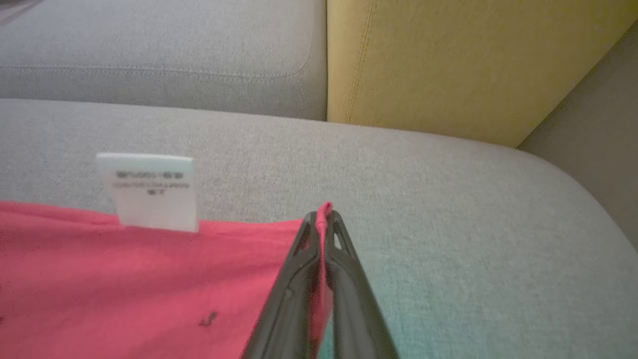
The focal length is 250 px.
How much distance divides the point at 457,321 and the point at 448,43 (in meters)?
0.260

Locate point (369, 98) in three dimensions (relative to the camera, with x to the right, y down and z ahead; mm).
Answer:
(64, -130, 315)

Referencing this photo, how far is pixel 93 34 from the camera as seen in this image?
340 mm

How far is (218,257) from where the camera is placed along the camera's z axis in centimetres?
13.4

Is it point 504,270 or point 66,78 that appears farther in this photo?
point 66,78

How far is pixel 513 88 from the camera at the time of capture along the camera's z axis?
283 mm

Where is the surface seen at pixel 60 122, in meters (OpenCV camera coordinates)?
(-0.230, -0.069, 0.208)

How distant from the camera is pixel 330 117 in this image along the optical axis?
0.407 m

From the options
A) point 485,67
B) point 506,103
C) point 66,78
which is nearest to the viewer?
point 485,67

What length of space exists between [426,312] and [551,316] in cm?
8.5

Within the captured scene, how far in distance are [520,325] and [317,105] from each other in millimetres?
368

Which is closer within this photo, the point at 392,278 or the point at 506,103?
the point at 392,278

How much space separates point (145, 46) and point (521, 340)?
510 mm

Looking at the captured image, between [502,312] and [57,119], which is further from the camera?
[57,119]

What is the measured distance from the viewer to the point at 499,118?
1.043ft

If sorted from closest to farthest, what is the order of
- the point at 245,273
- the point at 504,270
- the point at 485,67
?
the point at 245,273, the point at 504,270, the point at 485,67

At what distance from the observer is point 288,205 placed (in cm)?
17.0

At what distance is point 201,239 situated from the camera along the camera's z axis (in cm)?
13.9

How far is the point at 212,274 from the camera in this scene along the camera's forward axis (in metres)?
0.128

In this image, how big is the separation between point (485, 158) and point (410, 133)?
0.257ft

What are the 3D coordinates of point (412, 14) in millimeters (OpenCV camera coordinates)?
(90, -179, 232)

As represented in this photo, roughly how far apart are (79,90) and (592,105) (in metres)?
0.689

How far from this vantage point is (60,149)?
0.182m
